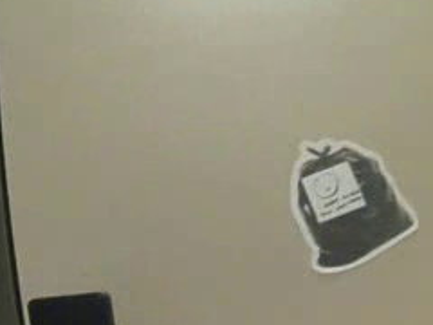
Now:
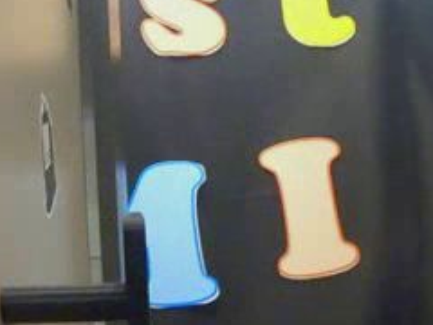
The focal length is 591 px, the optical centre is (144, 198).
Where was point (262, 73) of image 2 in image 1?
out of view
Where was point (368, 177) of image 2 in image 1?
out of view
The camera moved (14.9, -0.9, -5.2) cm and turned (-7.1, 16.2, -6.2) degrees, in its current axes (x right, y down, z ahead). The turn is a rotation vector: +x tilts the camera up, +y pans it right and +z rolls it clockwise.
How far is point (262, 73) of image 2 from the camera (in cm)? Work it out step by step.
In image 1: out of view, so can't triangulate
Depth ≈ 123.8 cm
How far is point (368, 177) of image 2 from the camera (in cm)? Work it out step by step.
In image 1: out of view, so can't triangulate
Depth ≈ 115.7 cm
